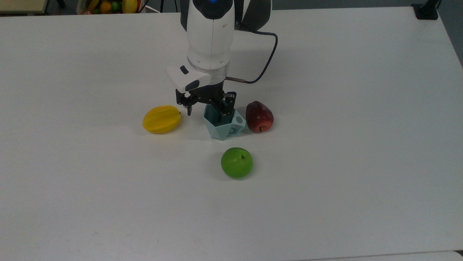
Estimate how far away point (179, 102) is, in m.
0.790
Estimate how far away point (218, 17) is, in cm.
53.8
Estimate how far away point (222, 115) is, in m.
0.814
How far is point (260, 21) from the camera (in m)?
0.639
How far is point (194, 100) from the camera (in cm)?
76.6
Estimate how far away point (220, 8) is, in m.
0.538
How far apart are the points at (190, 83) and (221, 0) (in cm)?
17.0
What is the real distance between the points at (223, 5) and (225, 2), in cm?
0.7
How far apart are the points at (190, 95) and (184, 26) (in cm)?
20.3
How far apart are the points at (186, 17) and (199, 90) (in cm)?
15.9
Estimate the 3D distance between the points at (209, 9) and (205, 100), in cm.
26.8
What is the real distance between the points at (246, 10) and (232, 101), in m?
0.210
